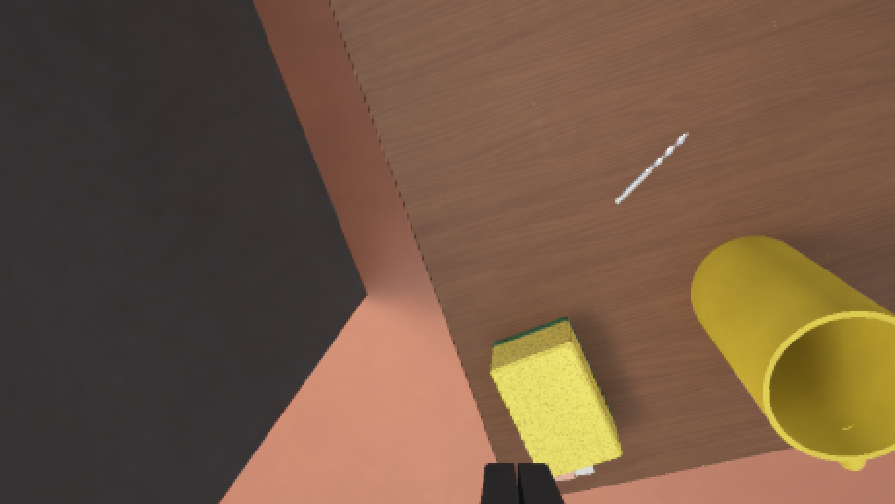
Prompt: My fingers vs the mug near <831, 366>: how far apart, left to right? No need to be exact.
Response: Right: 21 cm

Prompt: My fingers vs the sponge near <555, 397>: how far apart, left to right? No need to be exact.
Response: Right: 5 cm

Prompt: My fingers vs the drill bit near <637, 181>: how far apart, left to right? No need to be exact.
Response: Right: 11 cm

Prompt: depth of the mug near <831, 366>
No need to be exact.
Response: Approximately 31 cm

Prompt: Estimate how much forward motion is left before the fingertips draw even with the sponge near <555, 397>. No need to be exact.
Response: Approximately 23 cm

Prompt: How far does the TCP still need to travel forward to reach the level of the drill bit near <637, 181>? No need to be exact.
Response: Approximately 25 cm

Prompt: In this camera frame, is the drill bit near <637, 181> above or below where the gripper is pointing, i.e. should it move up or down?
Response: Up

